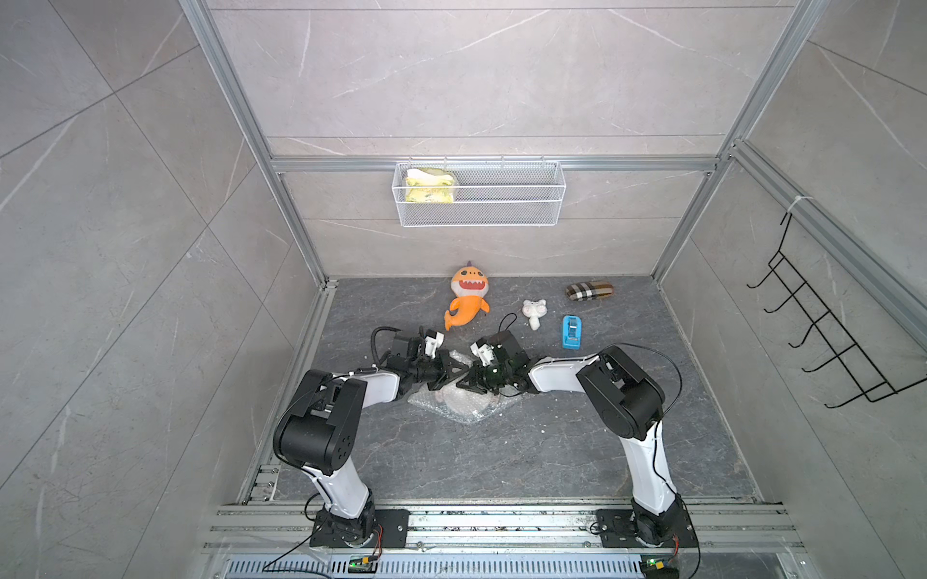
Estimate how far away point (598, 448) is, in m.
0.86
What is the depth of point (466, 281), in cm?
110.1
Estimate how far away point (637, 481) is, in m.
0.64
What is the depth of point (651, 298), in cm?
117.8
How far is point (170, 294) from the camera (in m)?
0.65
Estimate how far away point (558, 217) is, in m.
0.94
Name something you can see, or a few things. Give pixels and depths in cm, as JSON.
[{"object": "yellow white cloth in basket", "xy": [425, 185], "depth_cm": 88.8}, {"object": "small white figurine", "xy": [534, 310], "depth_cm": 109.3}, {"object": "plaid brown pouch", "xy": [588, 290], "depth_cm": 114.4}, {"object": "white wire mesh basket", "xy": [426, 195], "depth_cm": 88.2}, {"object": "aluminium mounting rail", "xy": [229, 528], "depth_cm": 76.6}, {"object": "orange shark plush toy", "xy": [469, 283], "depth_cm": 110.0}]
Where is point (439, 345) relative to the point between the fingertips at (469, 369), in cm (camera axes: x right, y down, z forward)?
-7.9, -6.4, -0.3
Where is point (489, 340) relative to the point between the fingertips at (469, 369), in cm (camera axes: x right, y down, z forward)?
4.9, -8.2, -6.8
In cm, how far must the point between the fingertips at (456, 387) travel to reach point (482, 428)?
12.7
